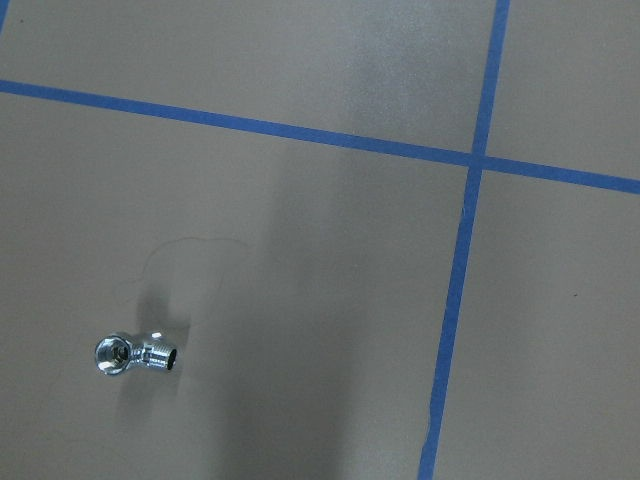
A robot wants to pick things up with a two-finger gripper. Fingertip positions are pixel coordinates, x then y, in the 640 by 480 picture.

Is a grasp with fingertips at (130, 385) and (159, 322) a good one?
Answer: Yes

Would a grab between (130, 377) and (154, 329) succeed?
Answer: Yes

